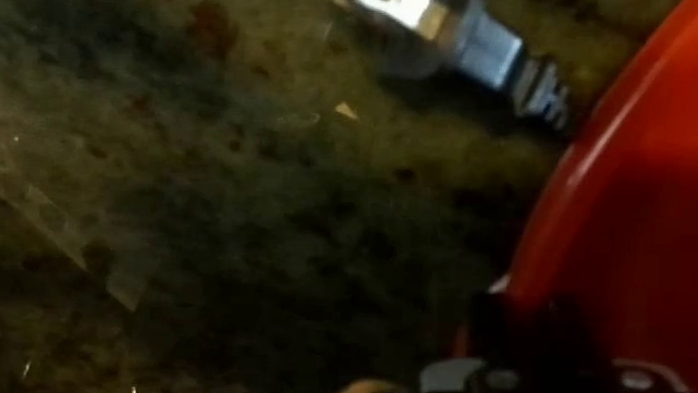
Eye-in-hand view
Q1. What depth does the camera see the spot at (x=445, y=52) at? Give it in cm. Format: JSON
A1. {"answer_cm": 15.2}

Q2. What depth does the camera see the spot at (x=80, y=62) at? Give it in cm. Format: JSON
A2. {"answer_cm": 15.9}

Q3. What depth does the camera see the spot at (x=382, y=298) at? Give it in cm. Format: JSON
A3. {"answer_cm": 17.7}

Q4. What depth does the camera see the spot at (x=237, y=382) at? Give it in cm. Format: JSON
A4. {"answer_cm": 18.4}

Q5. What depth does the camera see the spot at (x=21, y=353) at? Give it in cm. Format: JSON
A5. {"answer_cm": 18.1}

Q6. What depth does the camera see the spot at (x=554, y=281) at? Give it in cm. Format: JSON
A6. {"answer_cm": 15.5}

